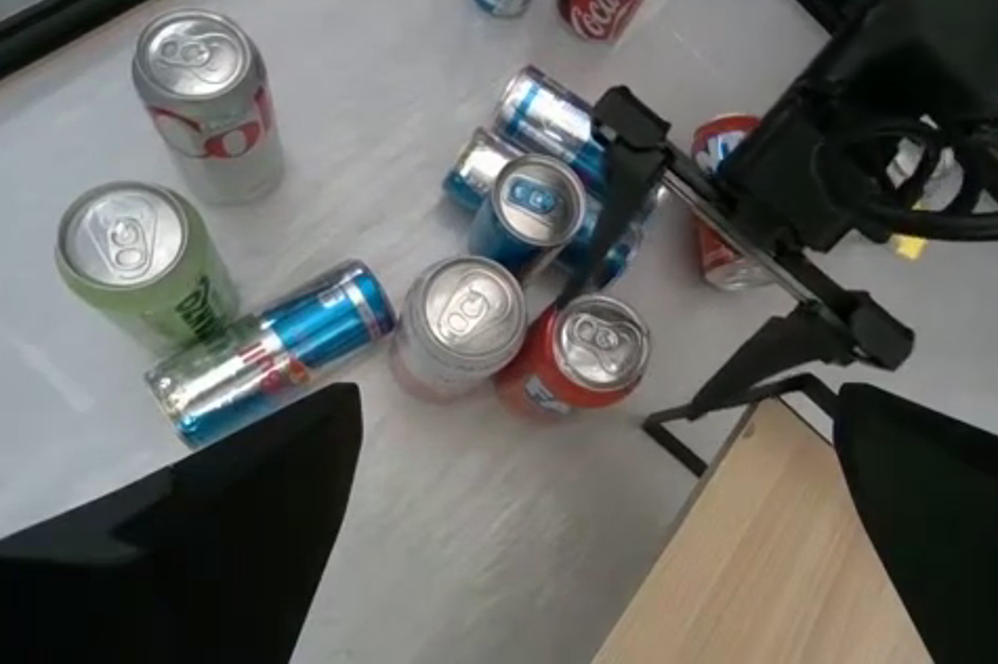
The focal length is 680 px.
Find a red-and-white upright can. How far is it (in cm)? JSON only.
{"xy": [213, 101], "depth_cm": 34.1}
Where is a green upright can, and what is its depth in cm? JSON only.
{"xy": [141, 263], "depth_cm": 30.9}
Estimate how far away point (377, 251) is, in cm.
46.8
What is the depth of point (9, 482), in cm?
37.4
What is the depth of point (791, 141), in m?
0.297
